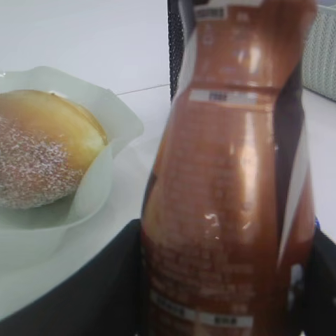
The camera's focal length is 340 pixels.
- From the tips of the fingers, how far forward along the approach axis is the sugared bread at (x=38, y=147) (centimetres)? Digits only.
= 6
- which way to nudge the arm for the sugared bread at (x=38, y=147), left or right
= left
